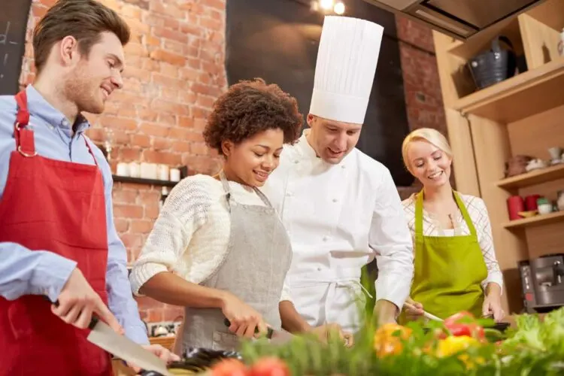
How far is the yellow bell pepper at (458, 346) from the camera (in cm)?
60.9
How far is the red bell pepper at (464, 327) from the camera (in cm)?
72.0
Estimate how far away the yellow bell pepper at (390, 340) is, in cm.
57.4
